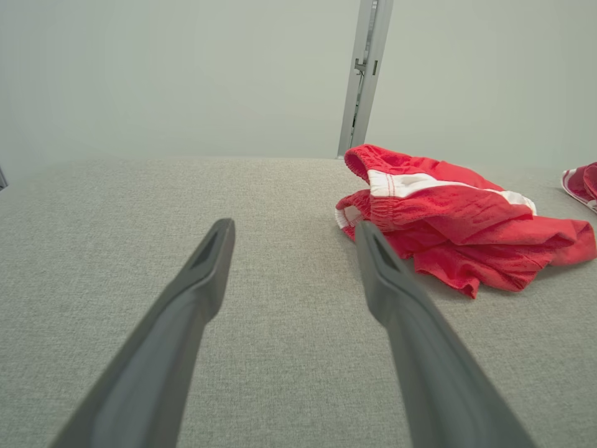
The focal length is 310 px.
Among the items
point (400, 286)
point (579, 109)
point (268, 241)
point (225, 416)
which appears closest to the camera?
point (400, 286)

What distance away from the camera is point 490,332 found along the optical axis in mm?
245

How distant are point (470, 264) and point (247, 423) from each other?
21.5 cm

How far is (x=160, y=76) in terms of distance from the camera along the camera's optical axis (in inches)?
28.31

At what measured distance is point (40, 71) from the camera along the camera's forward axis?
673 mm

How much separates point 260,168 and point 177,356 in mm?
411

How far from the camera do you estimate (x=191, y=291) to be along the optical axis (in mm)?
76

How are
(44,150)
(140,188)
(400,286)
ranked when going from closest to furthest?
(400,286) → (140,188) → (44,150)

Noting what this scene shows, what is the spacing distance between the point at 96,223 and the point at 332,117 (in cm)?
67.2

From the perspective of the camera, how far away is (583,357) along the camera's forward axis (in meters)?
0.238

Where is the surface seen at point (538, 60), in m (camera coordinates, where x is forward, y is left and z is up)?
(0.796, -0.644, 0.439)

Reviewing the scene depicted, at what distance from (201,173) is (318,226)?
0.657 ft

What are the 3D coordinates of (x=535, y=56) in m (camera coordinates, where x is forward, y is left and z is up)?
(0.790, -0.631, 0.444)

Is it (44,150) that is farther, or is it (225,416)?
(44,150)

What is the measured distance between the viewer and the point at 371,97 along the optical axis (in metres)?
0.810

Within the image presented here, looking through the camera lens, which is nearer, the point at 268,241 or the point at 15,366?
the point at 15,366

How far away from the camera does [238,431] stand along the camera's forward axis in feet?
0.588

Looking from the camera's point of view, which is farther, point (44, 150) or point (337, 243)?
point (44, 150)

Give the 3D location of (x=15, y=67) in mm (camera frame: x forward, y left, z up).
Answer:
(659, 680, 377)

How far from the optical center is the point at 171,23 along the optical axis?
66.1 cm

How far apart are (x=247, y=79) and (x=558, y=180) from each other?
0.685 metres

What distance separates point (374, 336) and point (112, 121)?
2.755 feet

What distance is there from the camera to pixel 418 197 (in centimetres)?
22.8
